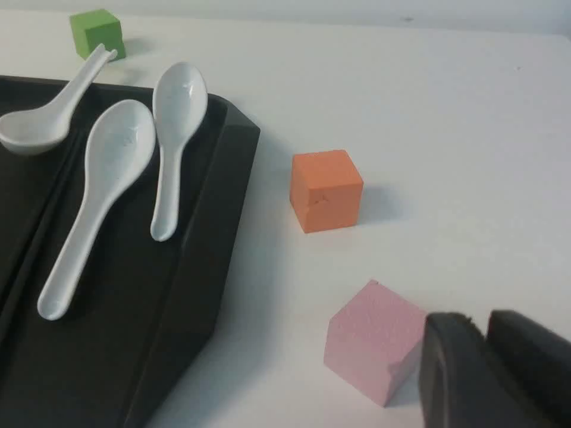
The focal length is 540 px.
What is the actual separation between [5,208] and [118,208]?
2.53 inches

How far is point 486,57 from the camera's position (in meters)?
0.492

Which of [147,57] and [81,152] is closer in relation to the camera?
[81,152]

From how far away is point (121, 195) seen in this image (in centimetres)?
31.9

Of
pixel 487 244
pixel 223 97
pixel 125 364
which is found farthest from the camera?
pixel 223 97

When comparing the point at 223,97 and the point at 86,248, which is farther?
the point at 223,97

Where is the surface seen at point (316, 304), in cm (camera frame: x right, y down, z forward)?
(1.6, 4.6, 27.6)

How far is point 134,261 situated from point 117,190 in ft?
0.173

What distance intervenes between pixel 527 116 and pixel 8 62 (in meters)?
0.414

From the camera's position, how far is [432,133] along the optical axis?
0.397m

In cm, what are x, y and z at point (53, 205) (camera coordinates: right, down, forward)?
(-13.6, -0.5, 30.8)

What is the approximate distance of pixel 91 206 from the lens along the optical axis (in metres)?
0.296

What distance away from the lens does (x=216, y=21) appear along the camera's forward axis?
0.520 metres

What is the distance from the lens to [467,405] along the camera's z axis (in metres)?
0.088

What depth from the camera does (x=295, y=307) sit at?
274 millimetres

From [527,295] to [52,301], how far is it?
24.1cm

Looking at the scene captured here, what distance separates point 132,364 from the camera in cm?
23.8

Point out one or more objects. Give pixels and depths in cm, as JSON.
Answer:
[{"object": "longest white spoon", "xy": [104, 178], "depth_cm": 31.4}, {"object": "pale pink cube", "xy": [372, 339], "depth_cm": 23.4}, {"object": "orange cube", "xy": [326, 188], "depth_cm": 29.8}]
